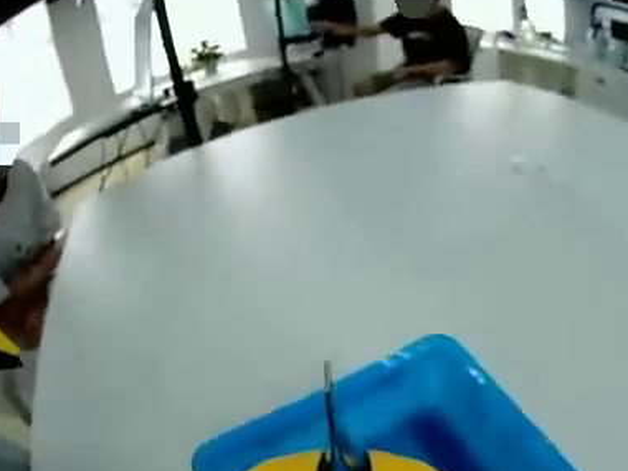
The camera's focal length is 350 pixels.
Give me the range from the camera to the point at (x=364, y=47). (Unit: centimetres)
361.7 centimetres
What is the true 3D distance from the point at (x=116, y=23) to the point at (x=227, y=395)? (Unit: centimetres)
410.1 centimetres
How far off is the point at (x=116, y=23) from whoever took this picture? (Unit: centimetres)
279.2 centimetres
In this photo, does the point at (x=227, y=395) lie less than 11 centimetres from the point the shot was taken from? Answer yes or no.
no
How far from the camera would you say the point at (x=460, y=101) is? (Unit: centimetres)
67.9 centimetres
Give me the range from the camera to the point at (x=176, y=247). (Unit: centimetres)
34.9 centimetres
